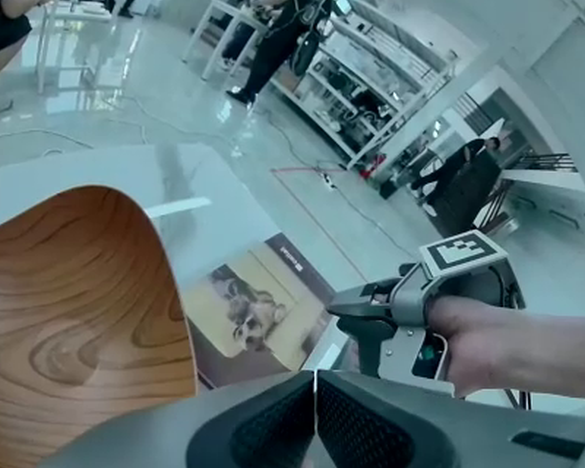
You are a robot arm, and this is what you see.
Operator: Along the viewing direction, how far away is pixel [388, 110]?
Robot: 2.765 m.
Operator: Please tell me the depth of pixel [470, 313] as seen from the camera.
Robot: 0.119 m.
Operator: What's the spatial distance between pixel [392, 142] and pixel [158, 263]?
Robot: 3.363 m.
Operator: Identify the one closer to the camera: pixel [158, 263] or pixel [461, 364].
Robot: Pixel [461, 364].
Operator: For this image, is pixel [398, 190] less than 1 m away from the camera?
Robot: No.
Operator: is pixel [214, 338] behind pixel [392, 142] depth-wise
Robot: No.
